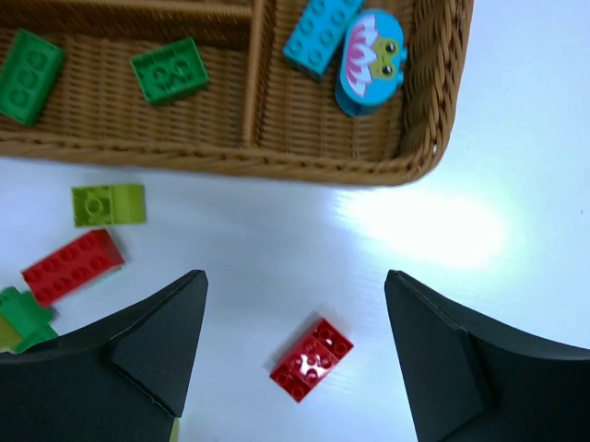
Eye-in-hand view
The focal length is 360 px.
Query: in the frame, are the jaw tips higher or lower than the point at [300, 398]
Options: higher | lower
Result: higher
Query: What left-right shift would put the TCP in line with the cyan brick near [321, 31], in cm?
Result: Right 1.8 cm.
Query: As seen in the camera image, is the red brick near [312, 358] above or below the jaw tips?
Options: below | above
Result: below
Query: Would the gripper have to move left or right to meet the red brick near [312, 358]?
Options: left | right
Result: right
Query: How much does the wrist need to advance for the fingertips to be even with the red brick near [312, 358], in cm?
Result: 2.3 cm.
